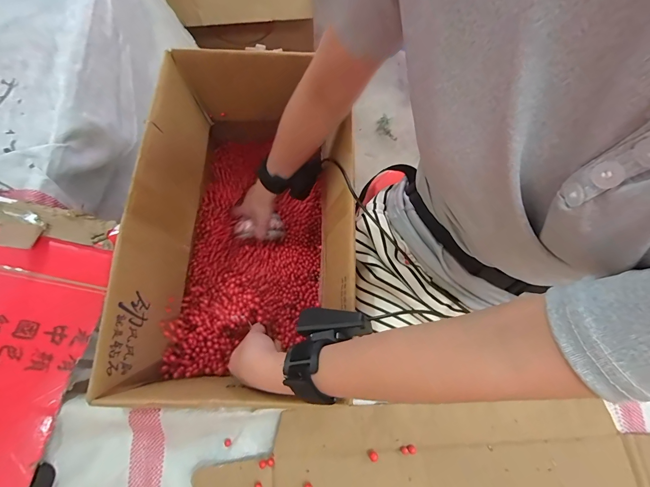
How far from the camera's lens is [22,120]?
1.524 feet

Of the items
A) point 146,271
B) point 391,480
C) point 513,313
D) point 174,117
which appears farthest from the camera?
point 174,117

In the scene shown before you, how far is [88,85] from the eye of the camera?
524 millimetres

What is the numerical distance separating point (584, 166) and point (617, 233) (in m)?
0.04

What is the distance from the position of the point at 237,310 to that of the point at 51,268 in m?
0.22

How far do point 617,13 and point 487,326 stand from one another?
0.16m

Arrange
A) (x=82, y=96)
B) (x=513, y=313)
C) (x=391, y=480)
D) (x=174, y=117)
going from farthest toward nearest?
1. (x=82, y=96)
2. (x=174, y=117)
3. (x=391, y=480)
4. (x=513, y=313)

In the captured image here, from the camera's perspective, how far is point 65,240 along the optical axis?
38.5 cm

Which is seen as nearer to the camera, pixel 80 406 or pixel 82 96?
pixel 80 406

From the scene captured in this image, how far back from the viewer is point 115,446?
345mm

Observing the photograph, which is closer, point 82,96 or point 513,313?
point 513,313

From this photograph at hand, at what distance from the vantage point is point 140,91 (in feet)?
2.20

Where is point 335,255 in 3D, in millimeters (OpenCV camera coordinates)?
(14, 15, 400)

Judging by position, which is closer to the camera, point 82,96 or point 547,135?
point 547,135

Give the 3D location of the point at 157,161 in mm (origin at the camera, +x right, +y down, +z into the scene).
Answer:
(-217, -106, 408)

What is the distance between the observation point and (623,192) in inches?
5.82

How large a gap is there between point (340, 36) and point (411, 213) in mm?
206

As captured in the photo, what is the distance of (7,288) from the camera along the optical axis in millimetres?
358

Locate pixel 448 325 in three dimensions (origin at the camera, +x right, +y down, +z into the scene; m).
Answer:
(0.086, 0.057, 0.219)

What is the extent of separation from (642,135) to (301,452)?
38.0 cm

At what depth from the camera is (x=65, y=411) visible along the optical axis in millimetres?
344

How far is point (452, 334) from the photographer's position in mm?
210

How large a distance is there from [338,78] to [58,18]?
0.54 meters
